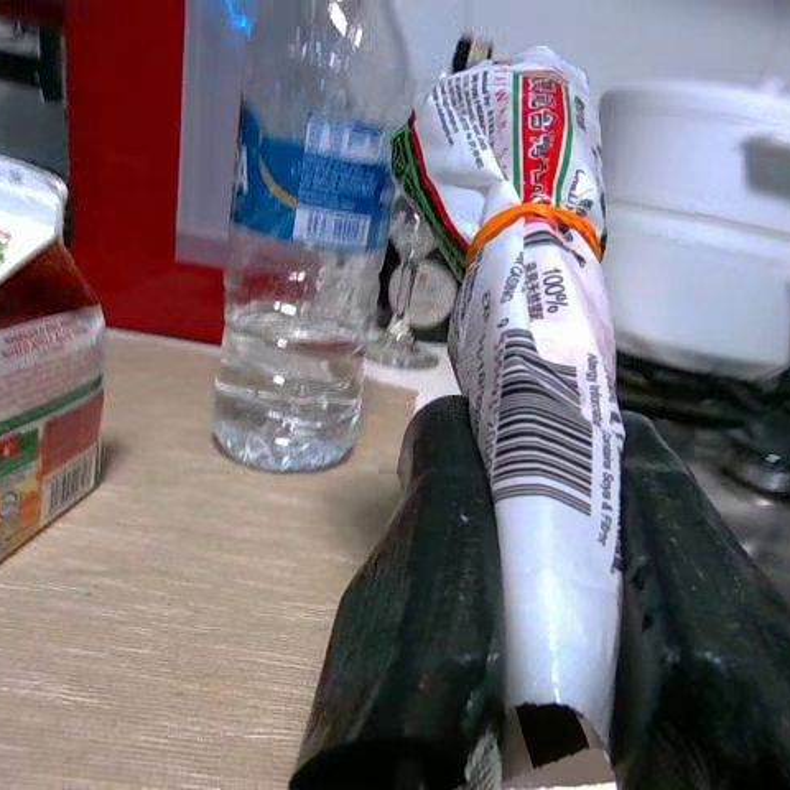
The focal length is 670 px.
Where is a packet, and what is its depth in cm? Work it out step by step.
Location: (28, 311)
Edge pixels: (30, 167), (30, 537)
Size in the image = 537 - 167 = 370 px
Physical size ≈ 10.2 cm
Distance from the camera = focal length * physical size / size in the image = 670 * 10.2 / 370 = 18.5 cm
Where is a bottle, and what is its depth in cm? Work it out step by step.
Location: (328, 86)
Edge pixels: (232, 226), (386, 240)
Size in the image = sqrt((386 - 232)^2 + (240 - 226)^2) = 155 px
Physical size ≈ 5.5 cm
Distance from the camera = focal length * physical size / size in the image = 670 * 5.5 / 155 = 23.8 cm
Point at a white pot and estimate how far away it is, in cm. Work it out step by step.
Location: (767, 160)
Edge pixels: (720, 219), (746, 88)
Size in the image = sqrt((746 - 720)^2 + (219 - 88)^2) = 134 px
Physical size ≈ 7.4 cm
Distance from the camera = focal length * physical size / size in the image = 670 * 7.4 / 134 = 37.0 cm
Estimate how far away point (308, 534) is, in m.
0.227
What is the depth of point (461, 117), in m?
0.123
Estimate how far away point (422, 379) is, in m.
0.432
